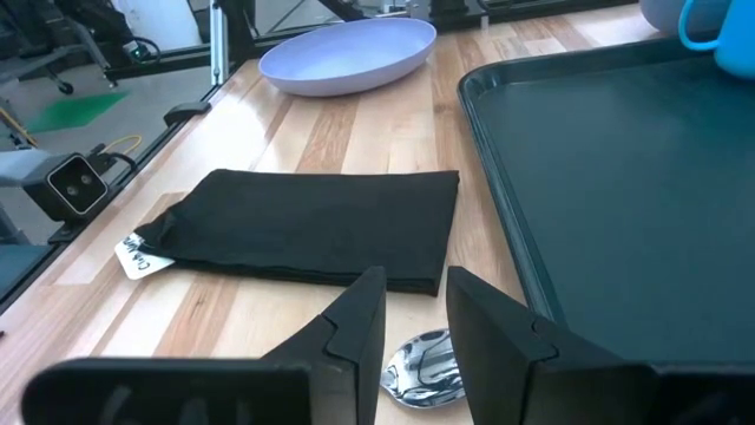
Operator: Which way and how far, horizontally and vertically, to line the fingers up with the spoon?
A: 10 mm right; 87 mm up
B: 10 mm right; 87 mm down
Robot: B
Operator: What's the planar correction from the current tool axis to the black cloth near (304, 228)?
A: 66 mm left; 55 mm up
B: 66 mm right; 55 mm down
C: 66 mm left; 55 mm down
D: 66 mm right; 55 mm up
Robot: C
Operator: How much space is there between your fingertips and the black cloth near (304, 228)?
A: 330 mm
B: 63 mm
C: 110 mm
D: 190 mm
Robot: D
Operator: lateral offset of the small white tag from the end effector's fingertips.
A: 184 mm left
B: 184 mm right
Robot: A
